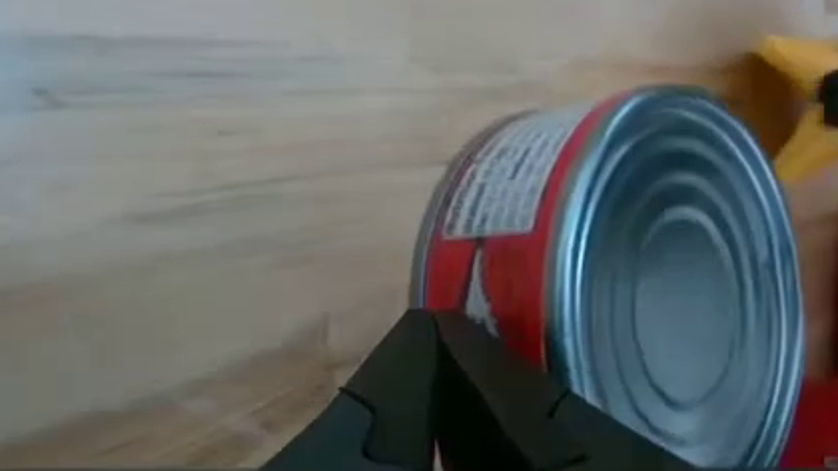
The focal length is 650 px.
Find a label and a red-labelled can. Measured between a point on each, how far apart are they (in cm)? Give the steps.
Label: at (493, 200), depth ≈ 10.8 cm
Red-labelled can: at (605, 242), depth ≈ 10.1 cm
Difference across the image ≈ 1.8 cm
Depth difference = 10.8 - 10.1 = 0.7 cm
Straight-line distance = √(difference across the image² + depth difference²) = √(1.8² + 0.7²) = 1.9 cm
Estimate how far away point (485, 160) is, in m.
0.118
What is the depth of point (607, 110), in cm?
10.6
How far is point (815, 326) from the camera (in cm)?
22.2
